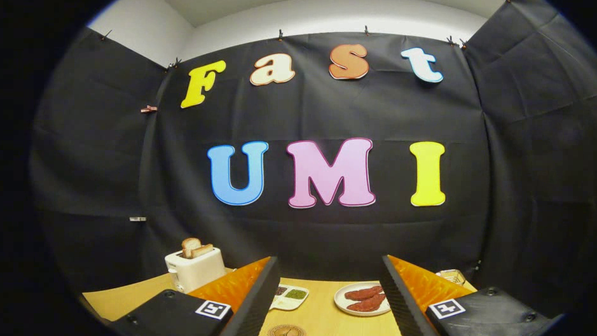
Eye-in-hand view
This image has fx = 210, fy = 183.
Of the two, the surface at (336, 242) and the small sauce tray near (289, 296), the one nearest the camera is the small sauce tray near (289, 296).
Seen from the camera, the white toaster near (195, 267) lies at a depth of 0.540 meters.
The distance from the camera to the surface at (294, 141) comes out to 0.881 meters.
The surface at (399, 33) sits 0.874 meters from the camera.
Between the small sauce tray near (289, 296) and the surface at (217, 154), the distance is 0.777 meters.
